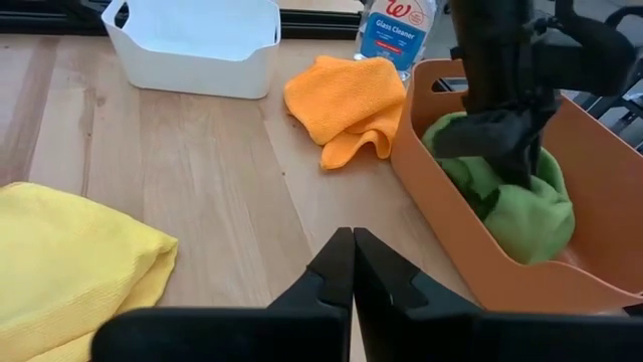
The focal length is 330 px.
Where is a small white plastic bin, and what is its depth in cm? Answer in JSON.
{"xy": [195, 45], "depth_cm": 47.7}
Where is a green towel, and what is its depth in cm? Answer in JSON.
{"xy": [525, 215], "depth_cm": 28.7}
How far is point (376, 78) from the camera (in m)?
0.416
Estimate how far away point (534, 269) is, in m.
0.233
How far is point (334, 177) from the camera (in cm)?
37.5
